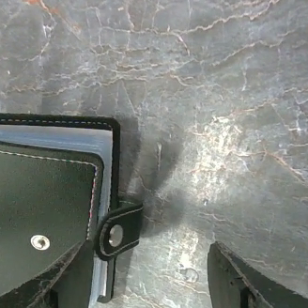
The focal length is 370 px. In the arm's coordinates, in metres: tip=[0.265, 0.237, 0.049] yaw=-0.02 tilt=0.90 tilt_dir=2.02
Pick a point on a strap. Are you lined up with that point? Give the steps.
Strap: pixel (116, 233)
Going straight down, the gripper lands at: (187, 234)
Error right in the picture ≈ -0.021 m
Error up in the picture ≈ 0.004 m
Picture right, in the arm's axes = (cos(yaw), sin(yaw)) = (cos(-0.02), sin(-0.02)) = (1.000, -0.020)
Picture up, in the arm's axes = (-sin(yaw), cos(yaw)) = (0.020, 1.000)
Move = error right * picture right + error up * picture up = -0.021 * (1.000, -0.020) + 0.004 * (0.020, 1.000) = (-0.021, 0.004) m
New position = tip + move = (0.265, 0.237) + (-0.021, 0.004) = (0.244, 0.241) m
Length of the move = sqrt((-0.021)^2 + 0.004^2) = 0.021 m
Lined up (within 0.02 m)? 0.021 >= 0.02, so no
